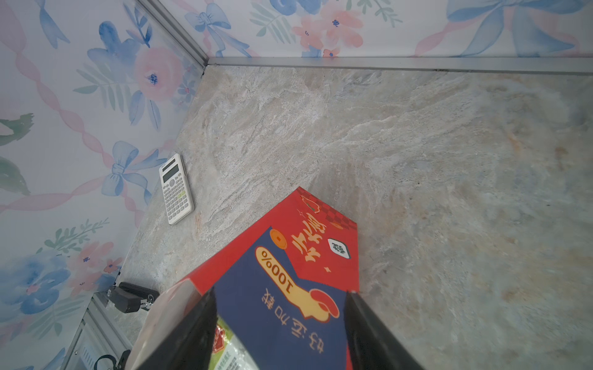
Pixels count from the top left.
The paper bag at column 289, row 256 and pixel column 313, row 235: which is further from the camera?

pixel column 313, row 235

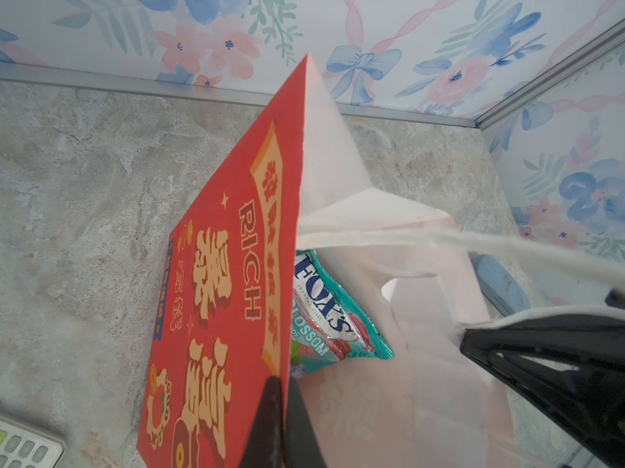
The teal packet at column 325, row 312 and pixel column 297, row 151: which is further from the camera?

teal packet at column 325, row 312

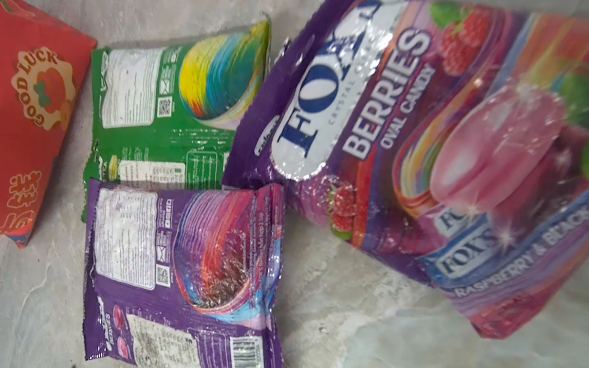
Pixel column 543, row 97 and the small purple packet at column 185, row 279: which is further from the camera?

small purple packet at column 185, row 279

